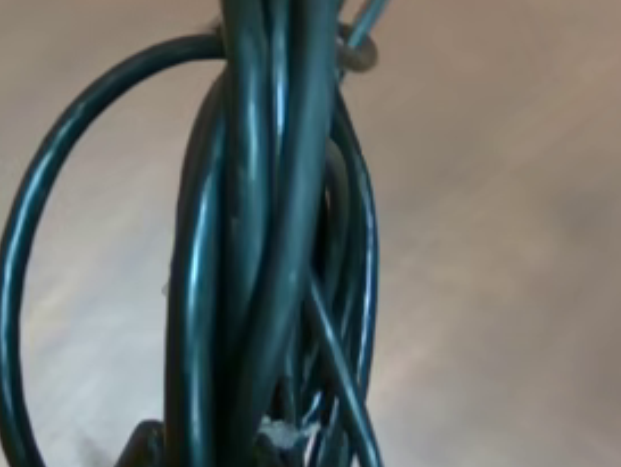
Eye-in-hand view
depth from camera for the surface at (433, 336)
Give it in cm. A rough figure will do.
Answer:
39cm
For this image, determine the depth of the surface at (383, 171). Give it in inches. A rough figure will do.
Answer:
17in
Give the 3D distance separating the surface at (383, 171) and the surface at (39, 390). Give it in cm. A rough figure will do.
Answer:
22cm
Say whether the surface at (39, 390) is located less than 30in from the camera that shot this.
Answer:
yes
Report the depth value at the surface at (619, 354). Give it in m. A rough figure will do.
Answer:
0.41m
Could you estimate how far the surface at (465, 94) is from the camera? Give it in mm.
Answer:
451mm
